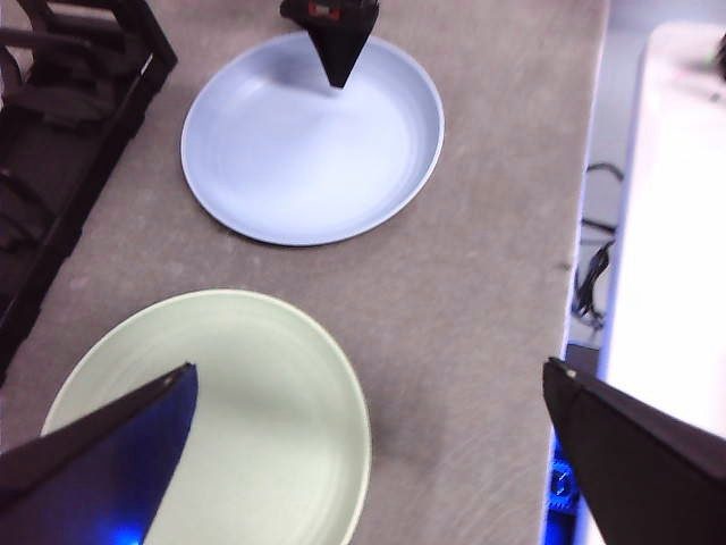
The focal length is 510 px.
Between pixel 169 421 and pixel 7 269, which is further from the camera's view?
pixel 7 269

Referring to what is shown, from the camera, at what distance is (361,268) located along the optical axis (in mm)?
366

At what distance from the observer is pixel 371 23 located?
1.204 ft

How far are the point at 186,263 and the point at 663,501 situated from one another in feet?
1.20

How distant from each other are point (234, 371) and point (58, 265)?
0.544 ft

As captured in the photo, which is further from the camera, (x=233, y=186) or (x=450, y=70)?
(x=450, y=70)

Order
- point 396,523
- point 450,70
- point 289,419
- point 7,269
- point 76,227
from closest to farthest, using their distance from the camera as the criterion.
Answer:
1. point 396,523
2. point 289,419
3. point 7,269
4. point 76,227
5. point 450,70

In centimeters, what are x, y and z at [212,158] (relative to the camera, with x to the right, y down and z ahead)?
(-12.6, -9.1, 40.8)

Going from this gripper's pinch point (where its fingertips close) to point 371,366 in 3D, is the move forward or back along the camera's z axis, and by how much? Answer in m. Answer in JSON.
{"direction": "forward", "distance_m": 0.205}

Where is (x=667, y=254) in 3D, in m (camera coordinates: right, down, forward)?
(0.202, -0.013, 0.354)

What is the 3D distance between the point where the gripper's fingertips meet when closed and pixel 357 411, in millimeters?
183

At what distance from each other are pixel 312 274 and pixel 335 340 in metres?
0.05

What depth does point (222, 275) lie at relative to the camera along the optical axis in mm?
375

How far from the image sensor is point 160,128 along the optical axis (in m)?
0.44

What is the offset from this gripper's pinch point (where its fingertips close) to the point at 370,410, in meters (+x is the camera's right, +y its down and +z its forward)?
(-0.001, 0.060, 0.194)

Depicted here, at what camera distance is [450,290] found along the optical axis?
1.160ft

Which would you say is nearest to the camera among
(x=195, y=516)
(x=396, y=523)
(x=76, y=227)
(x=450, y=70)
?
(x=195, y=516)

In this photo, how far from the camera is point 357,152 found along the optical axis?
15.91 inches

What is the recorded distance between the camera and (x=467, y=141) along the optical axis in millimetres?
401

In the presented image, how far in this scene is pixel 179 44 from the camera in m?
0.47

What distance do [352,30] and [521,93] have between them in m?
0.14

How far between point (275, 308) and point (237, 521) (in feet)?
0.42

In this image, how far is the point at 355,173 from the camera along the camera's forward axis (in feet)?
1.30

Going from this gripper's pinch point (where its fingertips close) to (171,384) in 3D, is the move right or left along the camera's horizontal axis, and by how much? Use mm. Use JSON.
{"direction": "left", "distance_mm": 36}

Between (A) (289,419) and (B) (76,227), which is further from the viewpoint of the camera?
(B) (76,227)

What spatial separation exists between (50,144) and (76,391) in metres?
0.22

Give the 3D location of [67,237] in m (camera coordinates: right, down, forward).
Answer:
(-0.228, -0.027, 0.388)
